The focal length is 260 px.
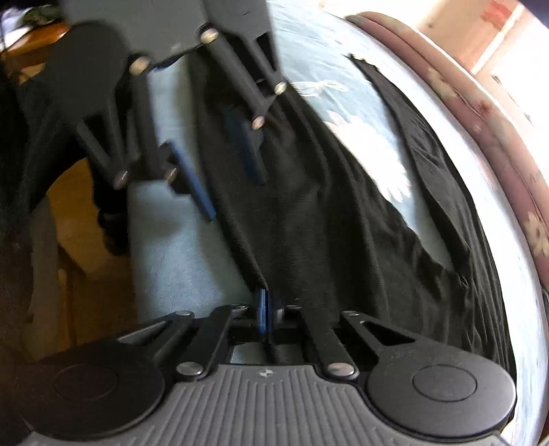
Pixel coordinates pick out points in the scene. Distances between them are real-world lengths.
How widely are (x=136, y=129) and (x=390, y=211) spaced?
241 millimetres

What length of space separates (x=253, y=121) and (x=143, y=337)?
0.107m

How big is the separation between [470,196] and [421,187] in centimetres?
17.5

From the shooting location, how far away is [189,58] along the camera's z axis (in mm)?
276

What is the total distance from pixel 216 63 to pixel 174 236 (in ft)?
0.368

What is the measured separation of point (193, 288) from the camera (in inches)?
6.06

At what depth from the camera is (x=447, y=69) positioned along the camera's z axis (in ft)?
2.335

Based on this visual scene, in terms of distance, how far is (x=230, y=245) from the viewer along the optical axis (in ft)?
0.571

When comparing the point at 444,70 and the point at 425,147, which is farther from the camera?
the point at 444,70

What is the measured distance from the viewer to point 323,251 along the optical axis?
19.5cm

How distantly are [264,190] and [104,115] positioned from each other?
0.140 m

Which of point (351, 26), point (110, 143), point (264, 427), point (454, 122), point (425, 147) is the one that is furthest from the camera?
point (351, 26)

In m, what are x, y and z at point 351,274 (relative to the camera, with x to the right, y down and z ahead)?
(0.065, 0.029, 0.189)

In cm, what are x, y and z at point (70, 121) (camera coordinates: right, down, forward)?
(-7.8, -4.5, 7.1)

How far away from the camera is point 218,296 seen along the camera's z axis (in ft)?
0.513

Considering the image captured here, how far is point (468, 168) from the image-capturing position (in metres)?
0.459

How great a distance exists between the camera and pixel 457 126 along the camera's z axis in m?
0.634

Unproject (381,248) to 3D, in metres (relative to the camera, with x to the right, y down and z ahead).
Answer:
(0.104, 0.011, 0.216)

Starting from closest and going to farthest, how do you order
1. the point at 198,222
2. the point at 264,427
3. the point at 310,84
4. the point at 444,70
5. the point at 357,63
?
the point at 264,427, the point at 198,222, the point at 310,84, the point at 357,63, the point at 444,70

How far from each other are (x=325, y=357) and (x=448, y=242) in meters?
0.302

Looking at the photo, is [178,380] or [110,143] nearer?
[178,380]

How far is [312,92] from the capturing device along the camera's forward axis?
0.323 meters

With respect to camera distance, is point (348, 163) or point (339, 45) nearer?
point (348, 163)
